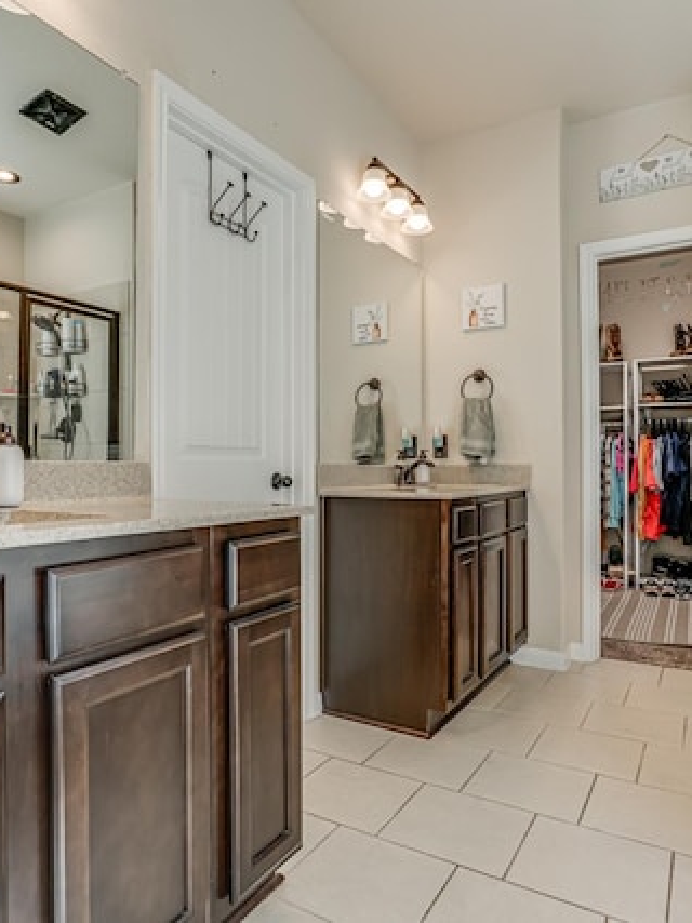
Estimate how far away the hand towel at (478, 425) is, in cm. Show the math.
Opposite edges: (478, 397), (477, 461)
Actual size: about 33.9 cm
Size in the image = sqrt((478 - 477)^2 + (461 - 397)^2) = 64 px
Focal length: about 630 px
Distance = focal length * actual size / size in the image = 630 * 33.9 / 64 = 333.7 cm
